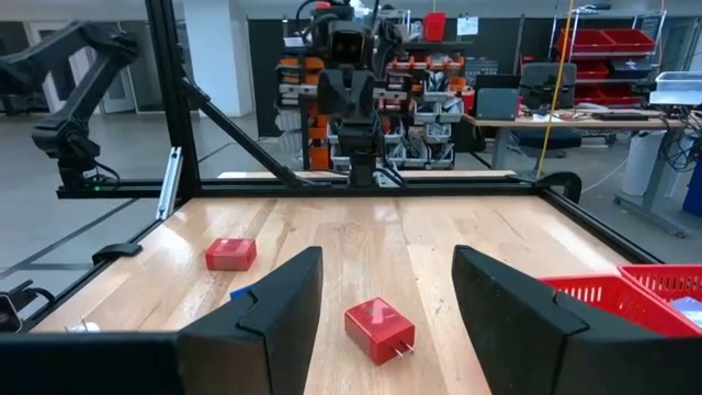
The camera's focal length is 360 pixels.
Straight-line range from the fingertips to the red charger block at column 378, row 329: 248 millimetres.
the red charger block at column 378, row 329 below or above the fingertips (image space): Below.
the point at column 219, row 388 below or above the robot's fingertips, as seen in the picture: Below.
